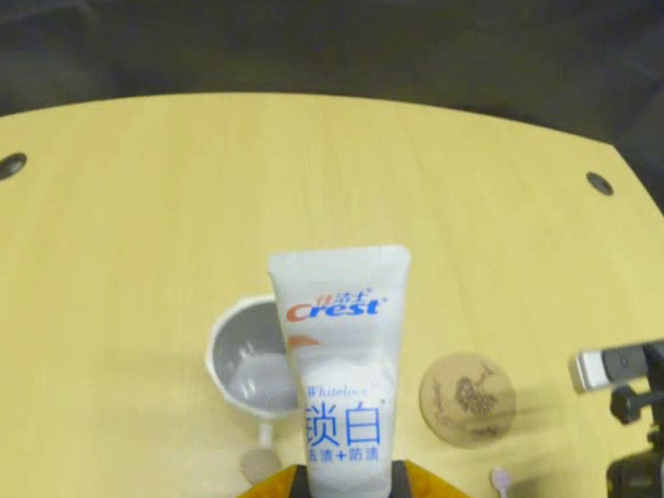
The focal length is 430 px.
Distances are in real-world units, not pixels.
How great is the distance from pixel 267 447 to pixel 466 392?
179 millimetres

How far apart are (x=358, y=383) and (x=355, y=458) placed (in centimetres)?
2.6

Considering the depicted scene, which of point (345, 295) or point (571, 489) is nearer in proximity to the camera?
point (345, 295)

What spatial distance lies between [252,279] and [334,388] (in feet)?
0.938

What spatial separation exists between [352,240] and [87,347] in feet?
0.938

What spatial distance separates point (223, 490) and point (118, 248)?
0.918ft

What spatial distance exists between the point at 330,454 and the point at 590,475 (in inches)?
13.88

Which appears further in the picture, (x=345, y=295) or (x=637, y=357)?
(x=637, y=357)

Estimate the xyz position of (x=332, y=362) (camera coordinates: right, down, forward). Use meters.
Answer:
(0.000, 0.036, 0.112)

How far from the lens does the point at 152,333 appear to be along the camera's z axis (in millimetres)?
329

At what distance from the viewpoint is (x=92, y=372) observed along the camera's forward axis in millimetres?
294

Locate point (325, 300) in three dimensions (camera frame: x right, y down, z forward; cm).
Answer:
(-0.2, 1.7, 11.8)

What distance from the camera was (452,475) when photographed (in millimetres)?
281

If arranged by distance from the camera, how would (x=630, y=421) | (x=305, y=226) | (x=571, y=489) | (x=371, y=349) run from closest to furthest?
(x=371, y=349) → (x=630, y=421) → (x=571, y=489) → (x=305, y=226)

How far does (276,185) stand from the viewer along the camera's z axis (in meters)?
0.475

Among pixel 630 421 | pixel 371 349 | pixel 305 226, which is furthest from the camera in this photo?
pixel 305 226

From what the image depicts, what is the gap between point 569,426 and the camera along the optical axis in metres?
0.319

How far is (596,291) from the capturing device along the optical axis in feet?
1.411

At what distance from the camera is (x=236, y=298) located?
1.207ft

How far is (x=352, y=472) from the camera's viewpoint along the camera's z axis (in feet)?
0.344

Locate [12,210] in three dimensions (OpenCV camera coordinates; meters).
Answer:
(-0.392, -0.069, 0.399)

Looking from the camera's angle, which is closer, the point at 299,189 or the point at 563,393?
the point at 563,393

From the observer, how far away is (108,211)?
0.418 m
